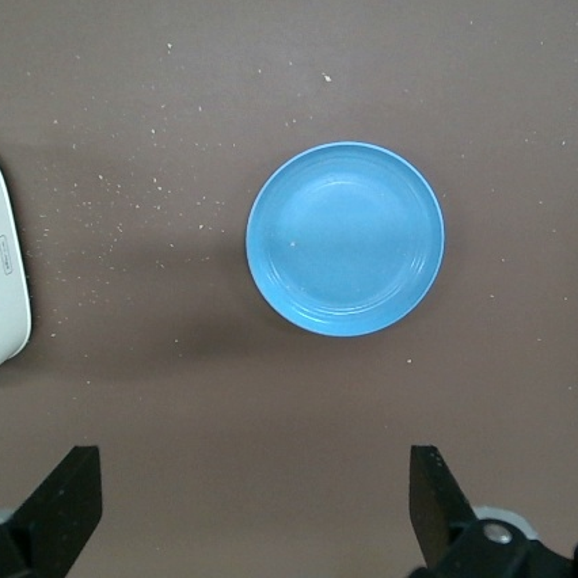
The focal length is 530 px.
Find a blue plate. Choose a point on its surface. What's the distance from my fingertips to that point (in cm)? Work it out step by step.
Where the fingertips would meet: at (257, 456), depth ≈ 16.4 cm
Blue plate: at (345, 225), depth ≈ 53.9 cm
Ahead = object depth - fingertip depth = 53.9 - 16.4 = 37.5 cm
Right of the fingertips ≈ 6.6 cm
Down from the fingertips ≈ -9.5 cm
Straight-line distance = √(ahead² + right² + down²) = √(37.5² + 6.6² + (-9.5)²) = 39.2 cm
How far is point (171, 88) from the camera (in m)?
0.510
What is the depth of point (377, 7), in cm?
50.1
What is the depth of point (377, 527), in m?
0.627
